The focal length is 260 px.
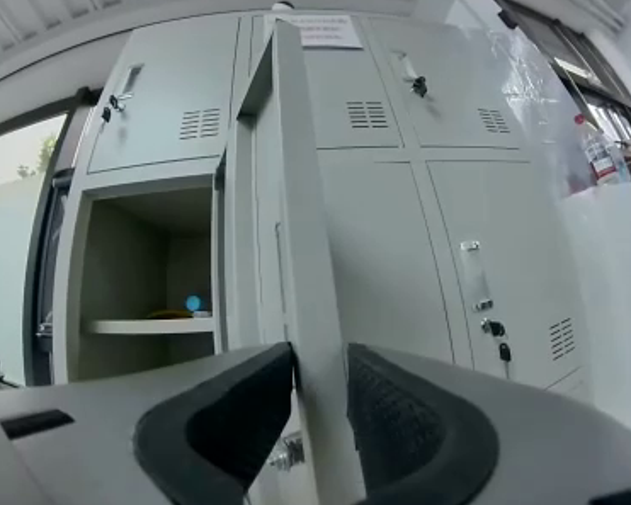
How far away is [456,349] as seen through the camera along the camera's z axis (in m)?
0.326

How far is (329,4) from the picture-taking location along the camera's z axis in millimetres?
1021

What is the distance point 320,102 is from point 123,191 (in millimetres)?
368

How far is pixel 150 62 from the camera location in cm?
40.3

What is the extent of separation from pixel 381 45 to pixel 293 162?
561 mm

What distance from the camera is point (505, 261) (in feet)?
1.191

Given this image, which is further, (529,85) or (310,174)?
(529,85)

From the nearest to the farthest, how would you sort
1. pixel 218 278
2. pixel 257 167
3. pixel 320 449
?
pixel 320 449 < pixel 257 167 < pixel 218 278

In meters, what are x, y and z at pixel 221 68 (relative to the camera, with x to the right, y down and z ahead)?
(-0.186, -0.351, 0.407)

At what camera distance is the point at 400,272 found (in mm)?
345

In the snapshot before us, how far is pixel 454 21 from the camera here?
1200 millimetres

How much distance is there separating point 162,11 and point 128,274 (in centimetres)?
143.7

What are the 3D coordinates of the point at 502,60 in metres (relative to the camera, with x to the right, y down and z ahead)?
(0.550, -0.544, 0.518)

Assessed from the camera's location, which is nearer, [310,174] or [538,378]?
[310,174]

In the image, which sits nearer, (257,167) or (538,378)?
(257,167)

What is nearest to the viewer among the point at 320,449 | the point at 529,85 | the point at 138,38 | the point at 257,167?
the point at 320,449

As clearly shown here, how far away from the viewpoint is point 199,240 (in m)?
0.743

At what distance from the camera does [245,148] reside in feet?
0.736

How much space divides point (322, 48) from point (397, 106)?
210 mm

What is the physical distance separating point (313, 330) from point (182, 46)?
2.083ft

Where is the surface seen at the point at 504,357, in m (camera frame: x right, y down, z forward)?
(0.264, 0.157, 0.308)

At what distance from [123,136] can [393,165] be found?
469 millimetres

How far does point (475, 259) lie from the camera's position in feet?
1.178
